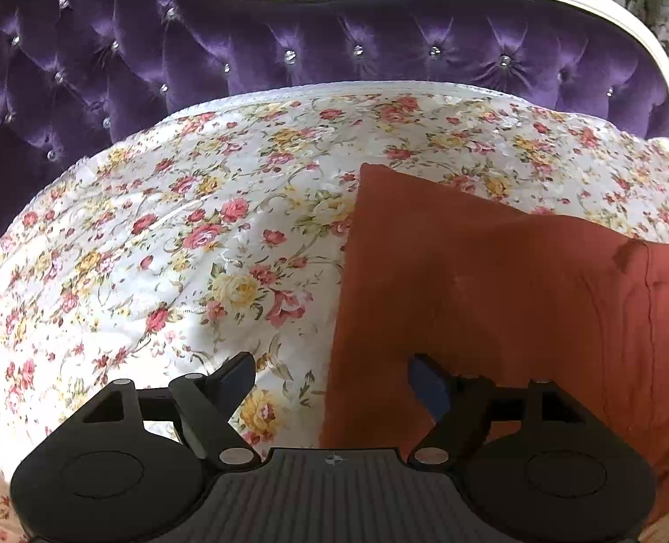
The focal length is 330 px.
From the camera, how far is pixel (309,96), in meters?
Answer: 0.360 m.
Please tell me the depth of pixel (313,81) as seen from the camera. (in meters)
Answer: 0.399 m.
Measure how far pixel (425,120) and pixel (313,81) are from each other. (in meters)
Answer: 0.183 m.
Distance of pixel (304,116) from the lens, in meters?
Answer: 0.331 m.
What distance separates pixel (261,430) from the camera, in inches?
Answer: 5.6 in.
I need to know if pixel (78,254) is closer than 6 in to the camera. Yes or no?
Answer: No.
